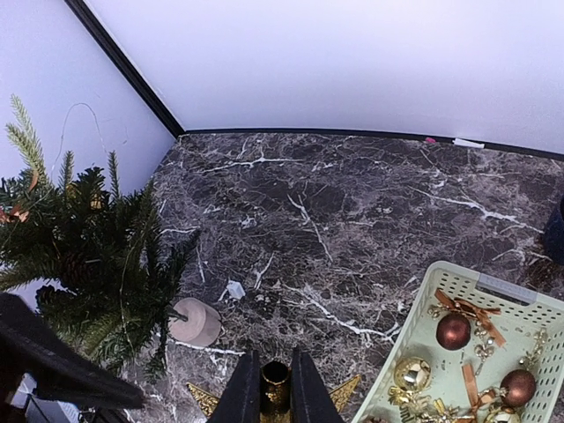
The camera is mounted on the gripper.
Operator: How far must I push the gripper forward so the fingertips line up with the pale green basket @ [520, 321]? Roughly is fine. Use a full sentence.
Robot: Counting only the direction the gripper points, the pale green basket is ahead of the jaw tips by 140mm.
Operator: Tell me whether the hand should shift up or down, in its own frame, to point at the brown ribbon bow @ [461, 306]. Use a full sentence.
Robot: In the end effector's frame, the vertical direction toward the brown ribbon bow @ [461, 306] is down.
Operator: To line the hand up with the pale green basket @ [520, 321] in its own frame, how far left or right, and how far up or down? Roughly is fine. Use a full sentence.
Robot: Aligning the claw with the pale green basket @ [520, 321] in the gripper's own frame takes 329mm to the right and 170mm down.
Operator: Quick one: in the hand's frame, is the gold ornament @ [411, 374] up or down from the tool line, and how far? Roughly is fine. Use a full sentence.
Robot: The up/down move of the end effector in its own frame that lines it up with the gold ornament @ [411, 374] is 218mm down.
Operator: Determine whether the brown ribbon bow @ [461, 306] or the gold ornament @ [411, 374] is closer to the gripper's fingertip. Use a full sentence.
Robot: Comparing distances from the fingertips to the brown ribbon bow @ [461, 306] and to the gold ornament @ [411, 374], the shorter one belongs to the gold ornament.
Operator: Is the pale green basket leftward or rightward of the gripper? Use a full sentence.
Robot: Compared with the jaws, the pale green basket is off to the right.
